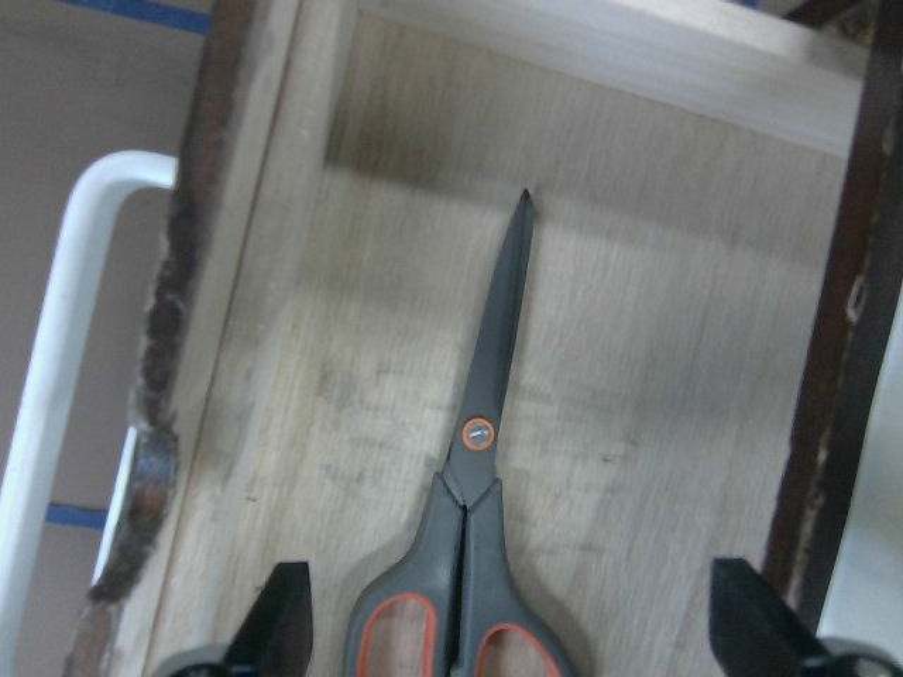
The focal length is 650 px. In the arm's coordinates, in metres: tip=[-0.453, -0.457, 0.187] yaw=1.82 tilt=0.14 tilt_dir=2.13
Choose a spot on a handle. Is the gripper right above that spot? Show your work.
Handle: at (425, 577)
Where the gripper would land: (472, 509)
Offset right in the image ≈ -0.016 m
Offset up in the image ≈ -0.022 m
Image right, in the arm's axes = (cos(yaw), sin(yaw)) = (cos(1.82), sin(1.82)) = (-0.247, 0.969)
Image up, in the arm's axes = (-sin(yaw), cos(yaw)) = (-0.969, -0.247)
Move = offset right · image right + offset up · image up = -0.016 · (-0.247, 0.969) + (-0.022) · (-0.969, -0.247) = (0.025, -0.010) m
Target = tip + move = (-0.453, -0.457) + (0.025, -0.010) = (-0.428, -0.467) m
Distance to move = √(0.025² + (-0.010)²) = 0.027 m
Lined up (within 0.02 m)? 0.027 ≥ 0.02, so no
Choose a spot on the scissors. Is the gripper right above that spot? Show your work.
Scissors: at (453, 571)
Where the gripper would land: (472, 509)
Offset right in the image ≈ -0.006 m
Offset up in the image ≈ -0.020 m
Image right, in the arm's axes = (cos(yaw), sin(yaw)) = (cos(1.82), sin(1.82)) = (-0.247, 0.969)
Image up, in the arm's axes = (-sin(yaw), cos(yaw)) = (-0.969, -0.247)
Move = offset right · image right + offset up · image up = -0.006 · (-0.247, 0.969) + (-0.020) · (-0.969, -0.247) = (0.021, -0.001) m
Target = tip + move = (-0.453, -0.457) + (0.021, -0.001) = (-0.432, -0.458) m
Distance to move = √(0.021² + (-0.001)²) = 0.021 m
Lined up (within 0.02 m)? 0.021 ≥ 0.02, so no
